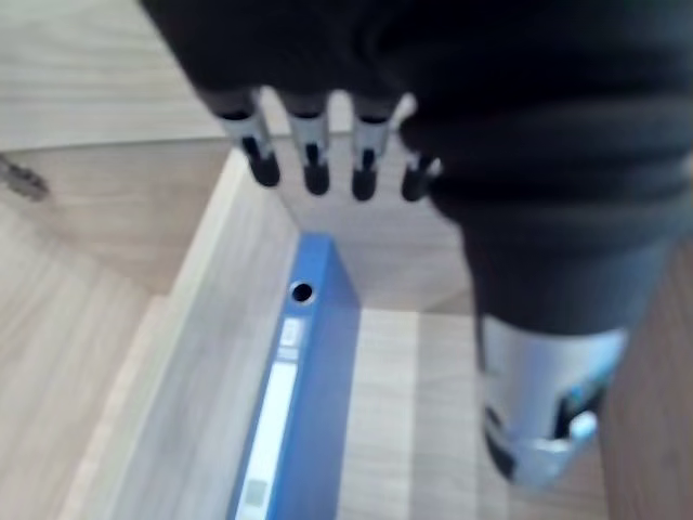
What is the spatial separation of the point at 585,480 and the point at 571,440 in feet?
1.42

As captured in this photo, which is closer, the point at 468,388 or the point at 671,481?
the point at 671,481

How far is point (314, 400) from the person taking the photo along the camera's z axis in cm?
32.3

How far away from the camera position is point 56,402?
0.46m

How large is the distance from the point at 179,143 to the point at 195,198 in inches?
3.03

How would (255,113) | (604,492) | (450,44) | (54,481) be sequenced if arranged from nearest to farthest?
(450,44)
(255,113)
(604,492)
(54,481)

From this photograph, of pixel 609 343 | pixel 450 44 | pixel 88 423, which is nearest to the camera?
pixel 450 44

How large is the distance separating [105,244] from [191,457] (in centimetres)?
38.1

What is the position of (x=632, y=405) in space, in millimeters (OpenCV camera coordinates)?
(288, 142, 338)

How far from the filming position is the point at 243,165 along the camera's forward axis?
25.2 cm

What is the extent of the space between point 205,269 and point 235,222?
0.156ft

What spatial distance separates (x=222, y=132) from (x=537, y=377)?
262mm

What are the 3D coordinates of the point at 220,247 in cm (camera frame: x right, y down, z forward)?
(-9.3, -1.5, 22.6)

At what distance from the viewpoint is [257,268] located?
0.915 ft

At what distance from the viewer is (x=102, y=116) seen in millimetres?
251

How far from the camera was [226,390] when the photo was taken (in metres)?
0.24

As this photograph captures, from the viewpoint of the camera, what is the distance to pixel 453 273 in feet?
1.29

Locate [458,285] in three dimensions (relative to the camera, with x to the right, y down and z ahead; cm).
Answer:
(13.2, 2.1, 41.9)

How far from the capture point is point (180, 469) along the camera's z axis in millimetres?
193

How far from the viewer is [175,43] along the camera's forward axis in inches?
2.51

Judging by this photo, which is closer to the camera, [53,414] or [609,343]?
[609,343]

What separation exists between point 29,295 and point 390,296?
47.8 cm

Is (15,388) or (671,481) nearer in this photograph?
(671,481)
